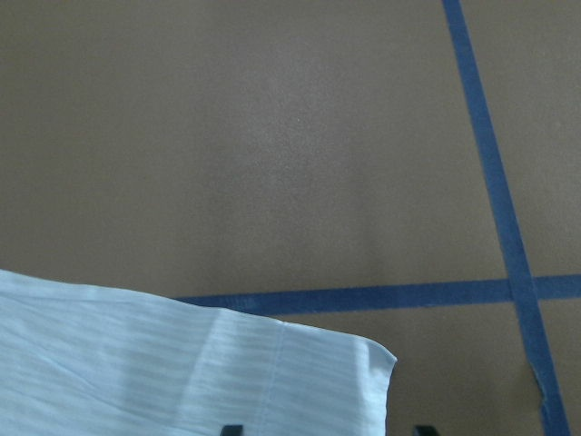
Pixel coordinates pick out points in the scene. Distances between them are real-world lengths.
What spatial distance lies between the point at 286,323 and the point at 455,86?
0.493ft

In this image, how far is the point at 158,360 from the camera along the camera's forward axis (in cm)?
17.3

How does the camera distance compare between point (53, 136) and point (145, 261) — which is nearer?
point (145, 261)

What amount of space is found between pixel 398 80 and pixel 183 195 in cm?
12.7

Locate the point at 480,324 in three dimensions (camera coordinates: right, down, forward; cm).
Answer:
(8.0, 4.6, 17.7)

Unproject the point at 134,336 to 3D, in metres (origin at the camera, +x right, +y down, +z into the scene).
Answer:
(-0.066, 0.051, 0.177)

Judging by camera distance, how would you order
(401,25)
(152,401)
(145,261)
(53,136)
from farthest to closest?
(401,25) > (53,136) > (145,261) > (152,401)

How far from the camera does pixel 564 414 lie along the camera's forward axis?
16.4 centimetres

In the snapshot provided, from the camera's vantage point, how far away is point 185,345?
0.574 feet

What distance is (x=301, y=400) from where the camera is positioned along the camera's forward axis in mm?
166

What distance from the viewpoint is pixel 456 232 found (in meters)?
0.192

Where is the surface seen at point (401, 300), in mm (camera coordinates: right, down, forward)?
(47, 36, 181)

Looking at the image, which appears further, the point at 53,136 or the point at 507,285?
the point at 53,136

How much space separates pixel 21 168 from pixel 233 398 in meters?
0.154

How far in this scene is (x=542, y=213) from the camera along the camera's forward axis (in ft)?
0.638

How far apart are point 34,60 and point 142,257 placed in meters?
0.138

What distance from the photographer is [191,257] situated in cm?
19.0

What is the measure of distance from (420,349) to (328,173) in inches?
3.52

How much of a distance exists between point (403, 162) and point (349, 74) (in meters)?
0.058

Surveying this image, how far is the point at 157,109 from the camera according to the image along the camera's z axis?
0.722 feet

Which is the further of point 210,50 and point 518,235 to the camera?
point 210,50

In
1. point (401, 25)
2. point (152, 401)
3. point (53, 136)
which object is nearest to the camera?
point (152, 401)

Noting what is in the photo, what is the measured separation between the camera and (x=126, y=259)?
191 millimetres
